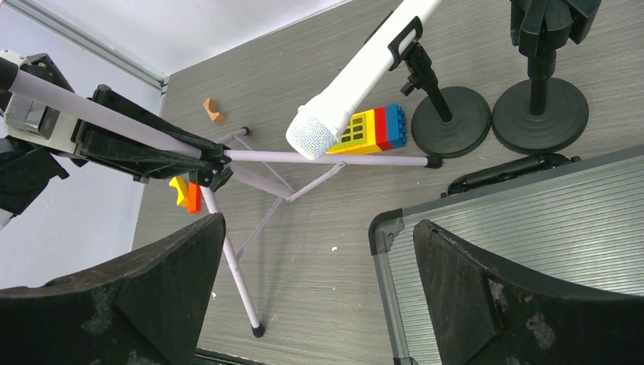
Q: Which is it in the photo: is the white microphone to the left or to the right of the black round-based holder near (450, 119)?
A: left
Q: The white microphone is fixed in place. Closer to the camera or farther from it: which way does the black round-based holder near (450, 119) have to go to reach it?
A: closer
